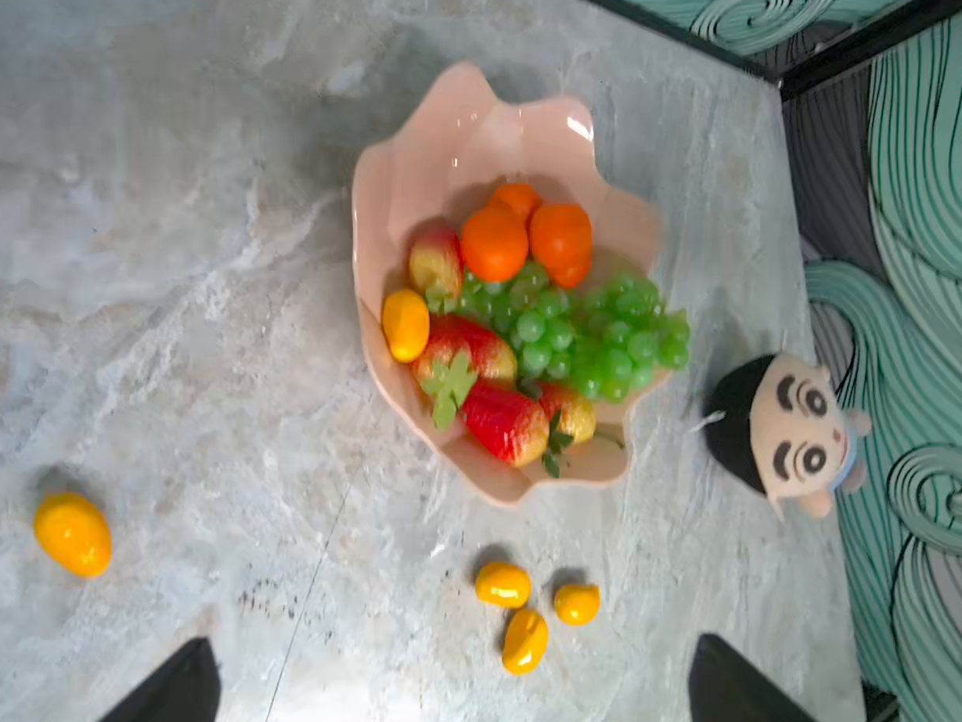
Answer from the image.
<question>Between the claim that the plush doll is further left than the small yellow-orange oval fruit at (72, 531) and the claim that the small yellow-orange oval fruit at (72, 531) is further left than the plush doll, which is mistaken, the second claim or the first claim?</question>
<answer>the first claim</answer>
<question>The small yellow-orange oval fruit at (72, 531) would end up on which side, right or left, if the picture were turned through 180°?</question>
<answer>right</answer>
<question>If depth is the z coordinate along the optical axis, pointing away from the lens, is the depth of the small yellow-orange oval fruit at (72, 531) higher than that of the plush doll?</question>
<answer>no</answer>
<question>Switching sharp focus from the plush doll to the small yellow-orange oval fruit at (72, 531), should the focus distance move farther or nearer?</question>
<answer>nearer</answer>
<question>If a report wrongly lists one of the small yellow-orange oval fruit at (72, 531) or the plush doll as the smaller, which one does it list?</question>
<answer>the plush doll</answer>
